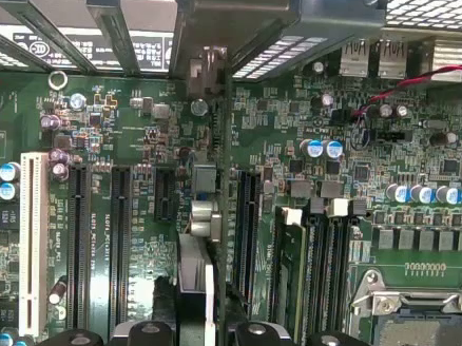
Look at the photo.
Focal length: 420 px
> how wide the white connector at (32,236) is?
~0.013 metres
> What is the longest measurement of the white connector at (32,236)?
~0.087 metres
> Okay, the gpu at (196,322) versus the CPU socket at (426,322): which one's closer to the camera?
the gpu
